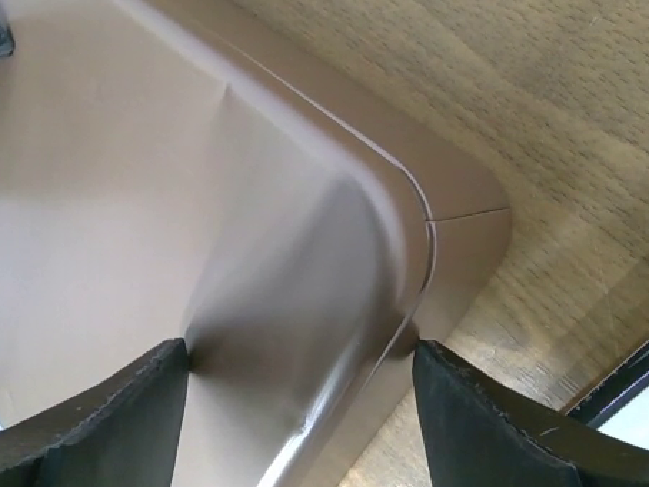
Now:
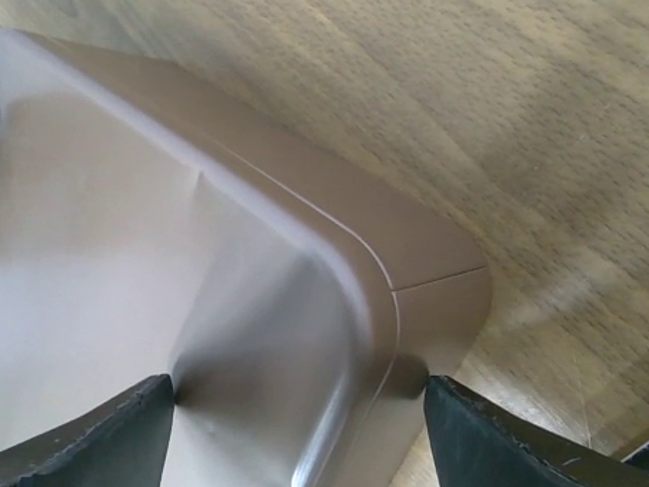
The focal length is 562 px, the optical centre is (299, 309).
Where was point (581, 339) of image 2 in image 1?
[600, 226]
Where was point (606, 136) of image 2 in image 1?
[620, 14]
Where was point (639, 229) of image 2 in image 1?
out of view
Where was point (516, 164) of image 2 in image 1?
[527, 56]
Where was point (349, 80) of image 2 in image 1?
out of view
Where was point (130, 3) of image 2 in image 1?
out of view
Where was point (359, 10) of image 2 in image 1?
out of view
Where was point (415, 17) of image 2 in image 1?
out of view
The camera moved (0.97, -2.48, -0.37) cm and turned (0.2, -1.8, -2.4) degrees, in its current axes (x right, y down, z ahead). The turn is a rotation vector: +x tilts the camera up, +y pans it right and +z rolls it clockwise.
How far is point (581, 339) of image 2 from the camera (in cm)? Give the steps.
Match in image 1: (600, 226)
Lens distortion: small
With the camera's turn undone = (600, 226) rotated by (-0.2, 1.8, 2.4) degrees = (626, 240)
Parallax in y = 240 − 339 = -99 px
Pixels from centre = 240 − 309 = -69 px
Depth = (focal length × move down − pixels from centre × move ahead) ÷ parallax = (562 × (-2.48) − (-69) × (-0.37)) ÷ (-99) = (-1393.76 − 25.53) ÷ (-99) = -1419.29 ÷ (-99) = 14.3 cm
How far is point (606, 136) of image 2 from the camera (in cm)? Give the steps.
Match in image 1: (620, 14)
Lens distortion: small
With the camera's turn undone = (620, 14) rotated by (-0.2, 1.8, 2.4) degrees = (656, 25)
Parallax in y = 25 − 136 = -111 px
Pixels from centre = 25 − 309 = -284 px
Depth = (focal length × move down − pixels from centre × move ahead) ÷ parallax = (562 × (-2.48) − (-284) × (-0.37)) ÷ (-111) = (-1393.76 − 105.08) ÷ (-111) = -1498.84 ÷ (-111) = 13.5 cm
